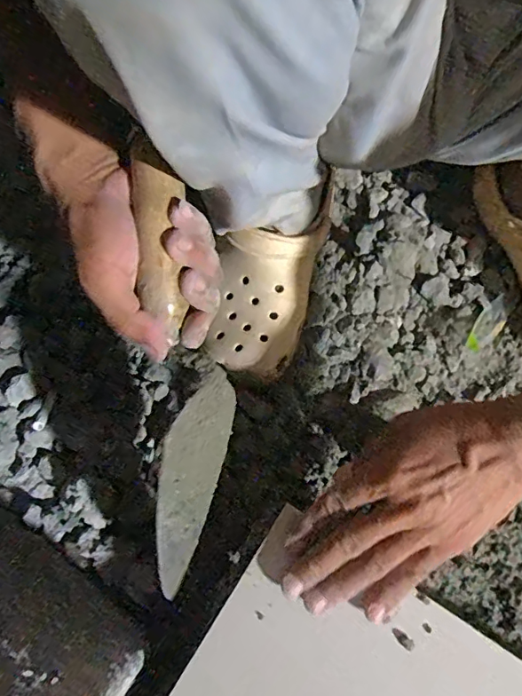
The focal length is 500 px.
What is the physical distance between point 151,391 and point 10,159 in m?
0.31

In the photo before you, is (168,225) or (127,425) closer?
(168,225)

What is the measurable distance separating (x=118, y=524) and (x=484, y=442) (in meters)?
0.30

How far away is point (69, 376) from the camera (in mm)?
472

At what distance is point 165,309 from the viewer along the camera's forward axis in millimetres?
323

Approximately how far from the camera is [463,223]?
0.51 m

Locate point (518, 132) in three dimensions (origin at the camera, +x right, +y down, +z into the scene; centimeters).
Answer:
(18.3, -15.3, 35.3)

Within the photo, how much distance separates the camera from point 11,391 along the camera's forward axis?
46.0 centimetres

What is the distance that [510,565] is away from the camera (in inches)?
15.02

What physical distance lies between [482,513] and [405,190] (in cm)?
34.1

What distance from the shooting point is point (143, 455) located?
17.77 inches

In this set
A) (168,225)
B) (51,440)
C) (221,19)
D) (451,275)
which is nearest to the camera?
(221,19)

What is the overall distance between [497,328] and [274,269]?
8.71 inches

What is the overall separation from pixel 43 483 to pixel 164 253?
263 millimetres

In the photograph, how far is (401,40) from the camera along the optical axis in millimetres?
234

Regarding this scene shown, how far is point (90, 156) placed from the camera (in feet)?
1.04

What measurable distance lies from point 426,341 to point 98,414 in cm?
31.7

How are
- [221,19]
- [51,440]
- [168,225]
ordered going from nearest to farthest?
[221,19] < [168,225] < [51,440]

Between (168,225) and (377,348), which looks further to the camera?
(377,348)

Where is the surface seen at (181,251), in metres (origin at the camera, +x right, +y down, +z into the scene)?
(-0.050, -0.061, 0.313)

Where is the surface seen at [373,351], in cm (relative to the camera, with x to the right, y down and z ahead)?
(10.8, 0.4, 47.7)

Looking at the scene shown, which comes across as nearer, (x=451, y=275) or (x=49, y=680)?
(x=49, y=680)

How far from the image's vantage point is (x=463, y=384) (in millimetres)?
467
